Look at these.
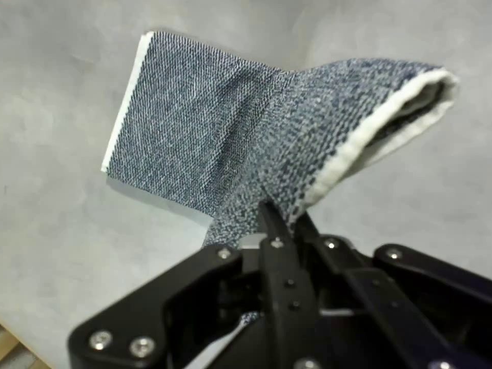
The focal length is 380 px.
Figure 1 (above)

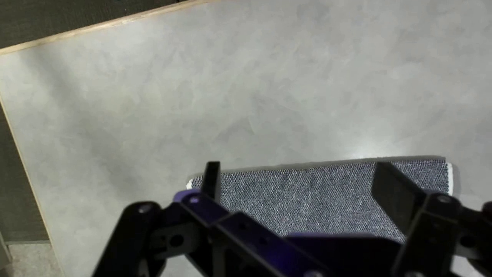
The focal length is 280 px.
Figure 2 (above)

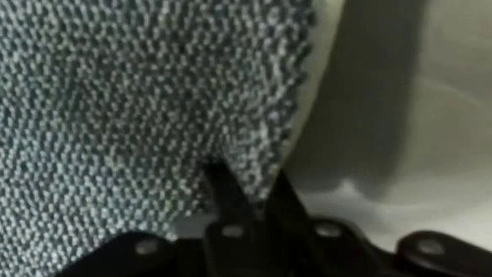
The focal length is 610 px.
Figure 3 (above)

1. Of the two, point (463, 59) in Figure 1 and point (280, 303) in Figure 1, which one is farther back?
point (463, 59) in Figure 1
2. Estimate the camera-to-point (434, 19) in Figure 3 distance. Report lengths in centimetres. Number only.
15.7
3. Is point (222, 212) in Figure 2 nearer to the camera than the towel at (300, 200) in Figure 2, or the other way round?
point (222, 212) in Figure 2
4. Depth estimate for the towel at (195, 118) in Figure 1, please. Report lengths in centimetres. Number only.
39.4
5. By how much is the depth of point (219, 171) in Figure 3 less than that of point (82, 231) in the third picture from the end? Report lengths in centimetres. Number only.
30.2
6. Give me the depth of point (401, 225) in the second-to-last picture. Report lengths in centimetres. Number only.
13.4
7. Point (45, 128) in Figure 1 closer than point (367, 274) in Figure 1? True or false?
false
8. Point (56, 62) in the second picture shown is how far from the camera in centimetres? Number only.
52.6
